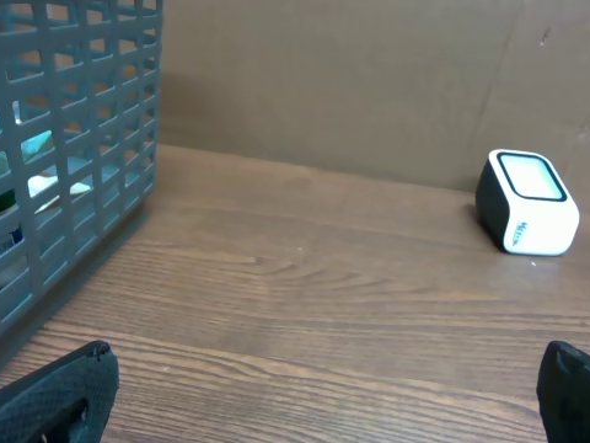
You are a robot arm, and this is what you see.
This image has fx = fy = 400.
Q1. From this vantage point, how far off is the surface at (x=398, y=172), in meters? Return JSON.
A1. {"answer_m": 0.616}

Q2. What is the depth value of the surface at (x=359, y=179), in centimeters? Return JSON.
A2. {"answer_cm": 60.3}

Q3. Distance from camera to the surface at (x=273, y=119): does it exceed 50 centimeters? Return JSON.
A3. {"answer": true}

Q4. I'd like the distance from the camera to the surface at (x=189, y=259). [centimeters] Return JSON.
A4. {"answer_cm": 39.8}

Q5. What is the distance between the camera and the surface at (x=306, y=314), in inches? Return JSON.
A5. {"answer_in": 13.6}

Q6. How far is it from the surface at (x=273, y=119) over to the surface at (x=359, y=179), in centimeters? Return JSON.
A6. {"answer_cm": 15.9}

